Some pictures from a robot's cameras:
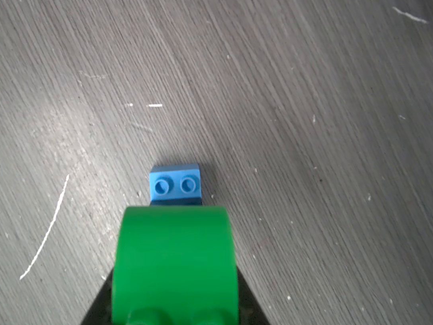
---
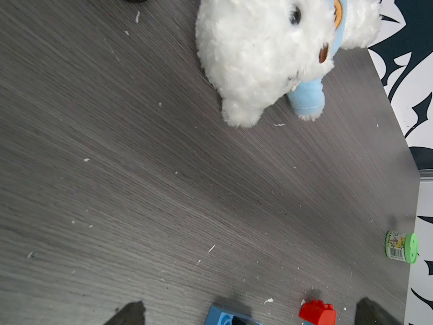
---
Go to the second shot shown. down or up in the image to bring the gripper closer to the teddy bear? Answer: up
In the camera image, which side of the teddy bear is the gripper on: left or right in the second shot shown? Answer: left
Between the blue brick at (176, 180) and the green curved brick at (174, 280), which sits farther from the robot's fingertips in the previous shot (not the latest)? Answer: blue brick
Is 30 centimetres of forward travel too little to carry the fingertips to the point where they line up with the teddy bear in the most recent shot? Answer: No.
